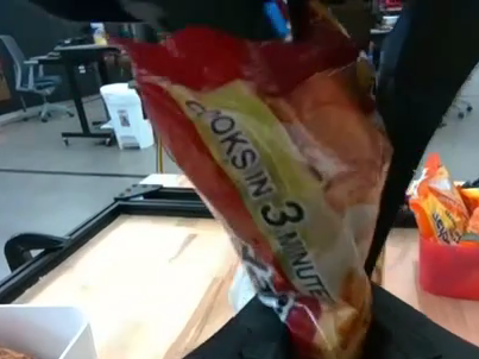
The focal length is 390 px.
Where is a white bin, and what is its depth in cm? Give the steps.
Pixel: (133, 132)
Edges: (117, 84), (138, 148)
Size in the image = sqrt((138 - 117)^2 + (148 - 84)^2) = 67 px
Physical size: about 65.0 cm
Depth = focal length * physical size / size in the image = 390 * 65.0 / 67 = 378.4 cm
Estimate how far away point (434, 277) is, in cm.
39.9
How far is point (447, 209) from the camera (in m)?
0.401
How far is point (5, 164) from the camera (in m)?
3.740
